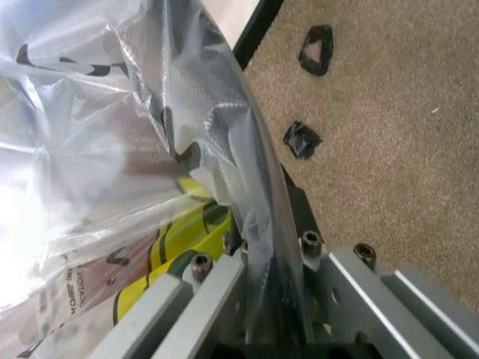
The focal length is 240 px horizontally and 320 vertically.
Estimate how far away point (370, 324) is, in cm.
6.4
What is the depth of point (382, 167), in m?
0.36
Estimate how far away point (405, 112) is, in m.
0.35
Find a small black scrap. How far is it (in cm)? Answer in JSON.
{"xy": [300, 137], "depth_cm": 44.0}
